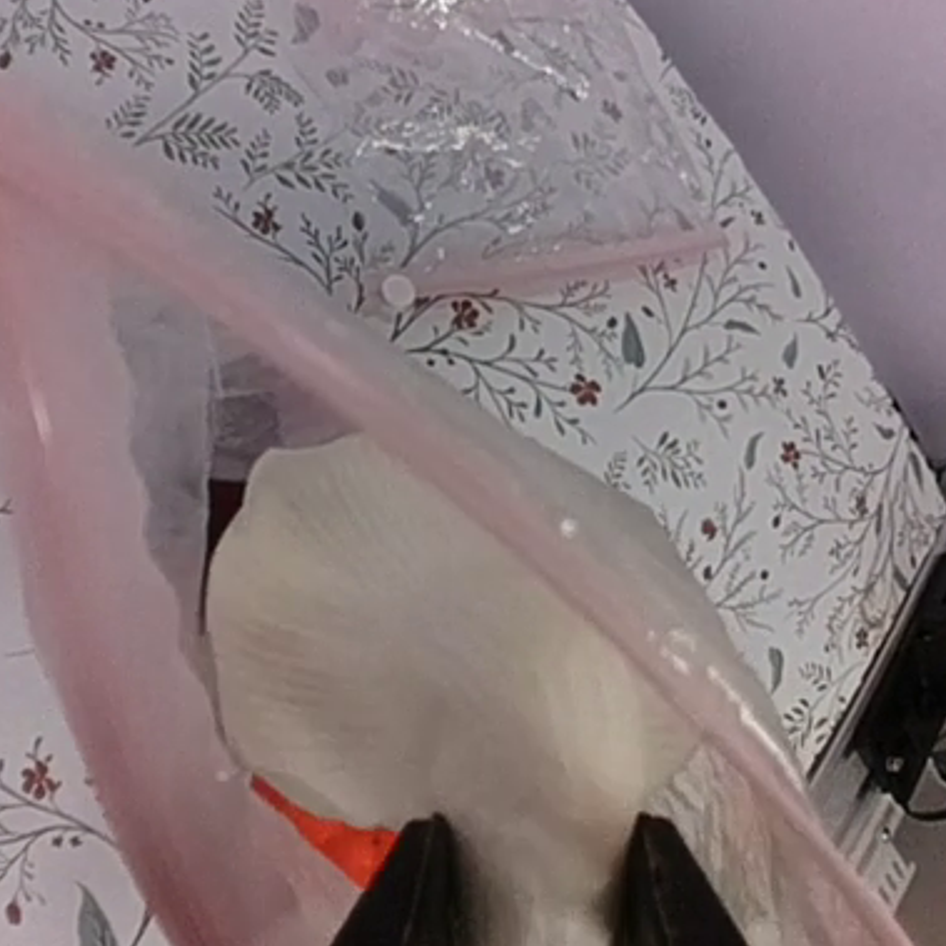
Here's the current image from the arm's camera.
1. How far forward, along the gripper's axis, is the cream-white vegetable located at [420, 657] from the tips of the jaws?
~0.025 meters
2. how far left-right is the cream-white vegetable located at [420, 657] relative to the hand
Left by 0.016 meters
